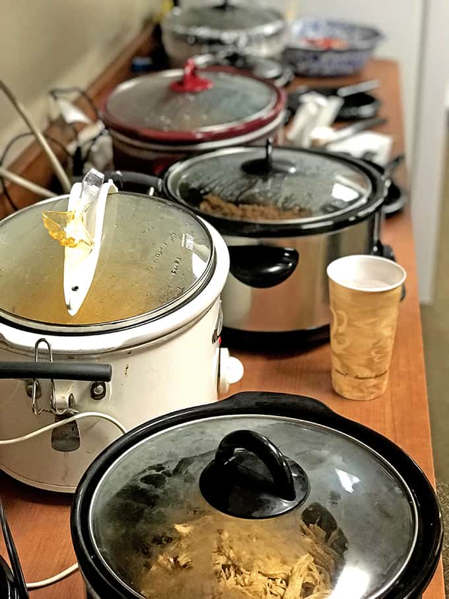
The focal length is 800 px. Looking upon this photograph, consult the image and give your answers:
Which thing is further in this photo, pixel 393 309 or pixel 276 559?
pixel 393 309

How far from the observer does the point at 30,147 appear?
137 centimetres

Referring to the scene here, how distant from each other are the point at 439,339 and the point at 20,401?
1.92m

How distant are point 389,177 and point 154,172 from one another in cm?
43

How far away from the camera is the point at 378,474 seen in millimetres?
644

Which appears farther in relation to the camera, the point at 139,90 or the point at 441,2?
the point at 441,2

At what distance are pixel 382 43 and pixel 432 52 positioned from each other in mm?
184

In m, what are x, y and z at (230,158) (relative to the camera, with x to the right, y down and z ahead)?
(0.01, -0.20, 1.14)

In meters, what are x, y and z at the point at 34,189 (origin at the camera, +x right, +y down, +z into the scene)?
(-0.28, -0.16, 1.19)

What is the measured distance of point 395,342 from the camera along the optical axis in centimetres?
109

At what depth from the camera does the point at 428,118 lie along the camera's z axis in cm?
236

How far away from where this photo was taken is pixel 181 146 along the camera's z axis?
3.92 feet

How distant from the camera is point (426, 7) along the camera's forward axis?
2328mm

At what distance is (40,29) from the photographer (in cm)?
144

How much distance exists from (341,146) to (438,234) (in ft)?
5.49

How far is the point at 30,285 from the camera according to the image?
76 centimetres

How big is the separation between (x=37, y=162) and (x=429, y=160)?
144cm

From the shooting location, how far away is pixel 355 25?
90.0 inches

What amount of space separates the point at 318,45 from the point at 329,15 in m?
0.34

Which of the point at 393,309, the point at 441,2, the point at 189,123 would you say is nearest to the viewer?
the point at 393,309

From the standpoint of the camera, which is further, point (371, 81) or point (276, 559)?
point (371, 81)

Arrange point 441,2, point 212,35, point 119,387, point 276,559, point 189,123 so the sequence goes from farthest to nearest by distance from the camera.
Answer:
point 441,2, point 212,35, point 189,123, point 119,387, point 276,559

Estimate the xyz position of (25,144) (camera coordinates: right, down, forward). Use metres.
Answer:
(-0.34, -0.27, 1.37)
